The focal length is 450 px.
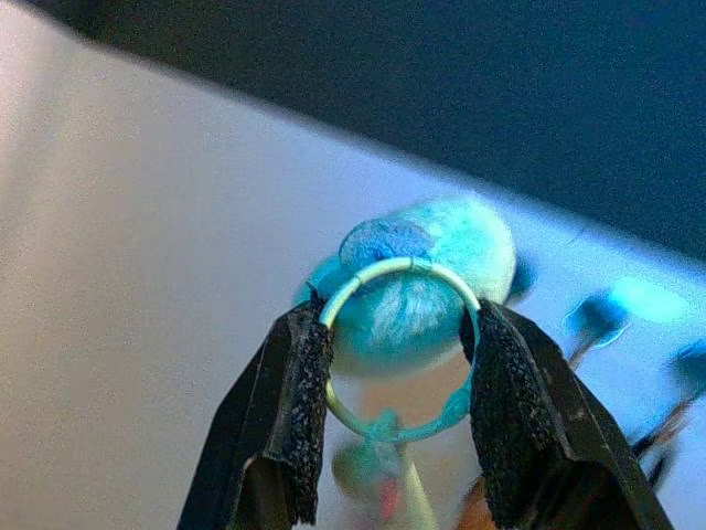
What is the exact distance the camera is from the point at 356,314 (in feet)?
0.363

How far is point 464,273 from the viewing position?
11.1cm

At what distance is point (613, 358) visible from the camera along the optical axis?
0.511 ft

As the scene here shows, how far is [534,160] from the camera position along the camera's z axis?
19.2 cm

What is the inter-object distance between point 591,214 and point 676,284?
3.8 cm

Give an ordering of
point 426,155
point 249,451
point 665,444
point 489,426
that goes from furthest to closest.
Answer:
point 426,155 > point 665,444 > point 489,426 > point 249,451

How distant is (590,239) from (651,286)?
0.027 metres

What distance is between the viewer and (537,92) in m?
0.197

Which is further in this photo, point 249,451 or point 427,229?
point 427,229

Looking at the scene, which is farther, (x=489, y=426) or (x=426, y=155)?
(x=426, y=155)

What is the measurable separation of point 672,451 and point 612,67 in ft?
0.472

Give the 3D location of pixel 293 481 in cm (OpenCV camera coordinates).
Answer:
(-0.9, 3.5, 7.1)

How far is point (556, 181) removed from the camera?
7.25 inches

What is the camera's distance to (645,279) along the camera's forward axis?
15.7cm

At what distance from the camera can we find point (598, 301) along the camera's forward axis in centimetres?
16.3

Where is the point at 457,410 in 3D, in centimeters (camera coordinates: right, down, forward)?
(2.6, 3.8, 11.1)

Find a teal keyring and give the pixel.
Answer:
(398, 349)
